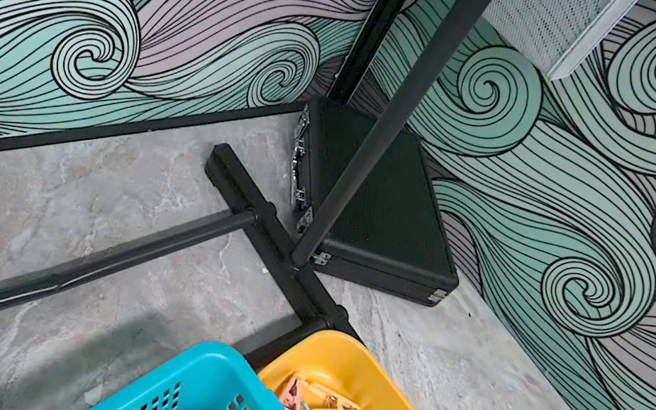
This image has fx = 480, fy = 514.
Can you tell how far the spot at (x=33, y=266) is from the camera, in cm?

Approx. 45.8 cm.

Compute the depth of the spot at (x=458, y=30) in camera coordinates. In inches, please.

Approx. 15.4 in.

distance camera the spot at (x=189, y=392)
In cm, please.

Approx. 38.8 cm.

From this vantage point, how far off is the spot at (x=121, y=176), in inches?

Approx. 22.8 in.

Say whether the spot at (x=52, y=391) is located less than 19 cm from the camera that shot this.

No.

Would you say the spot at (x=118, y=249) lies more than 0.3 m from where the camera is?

Yes.

